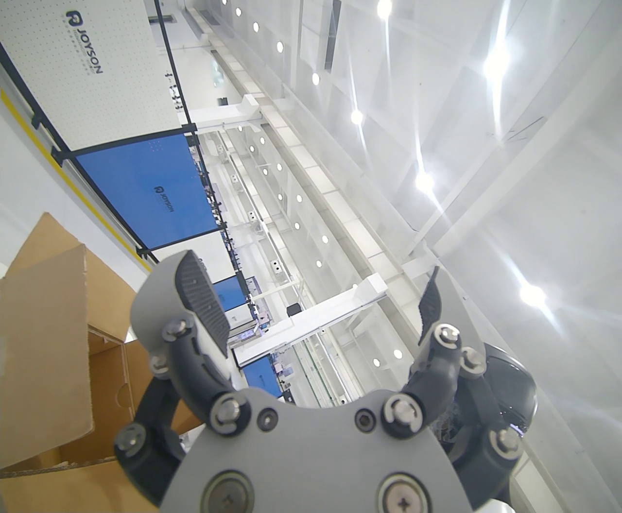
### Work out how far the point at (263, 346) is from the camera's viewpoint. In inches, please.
218.2 in or so.

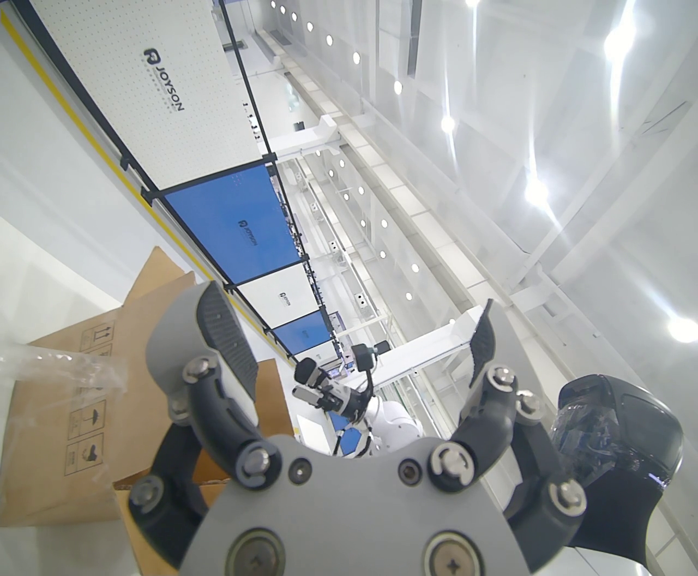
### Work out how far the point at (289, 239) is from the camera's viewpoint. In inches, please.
125.4 in or so.

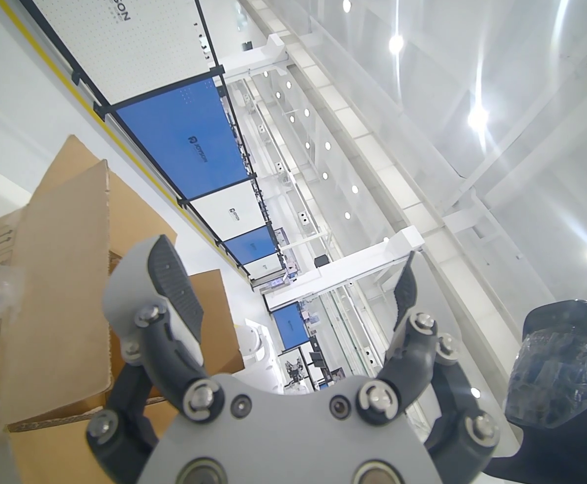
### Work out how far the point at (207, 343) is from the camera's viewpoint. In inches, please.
18.9 in or so.

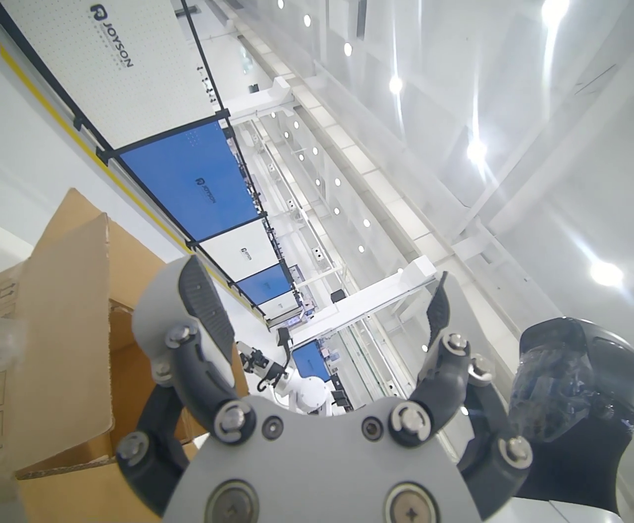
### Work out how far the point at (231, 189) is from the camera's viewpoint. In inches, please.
110.4 in or so.

